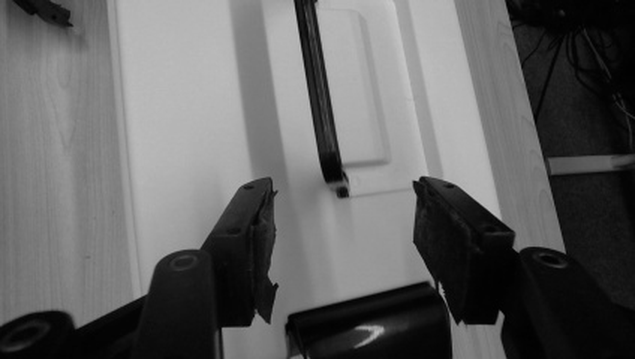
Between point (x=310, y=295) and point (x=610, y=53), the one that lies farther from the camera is point (x=610, y=53).
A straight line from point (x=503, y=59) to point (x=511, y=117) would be 3 inches long.
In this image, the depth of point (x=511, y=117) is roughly 15 inches.
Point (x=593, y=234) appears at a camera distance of 50 inches.
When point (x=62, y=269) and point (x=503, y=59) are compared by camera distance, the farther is point (x=503, y=59).
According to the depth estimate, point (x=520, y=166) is 15 inches from the camera.
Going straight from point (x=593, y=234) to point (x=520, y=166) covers 49 inches.
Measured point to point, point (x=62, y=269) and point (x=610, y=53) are 80 inches apart.
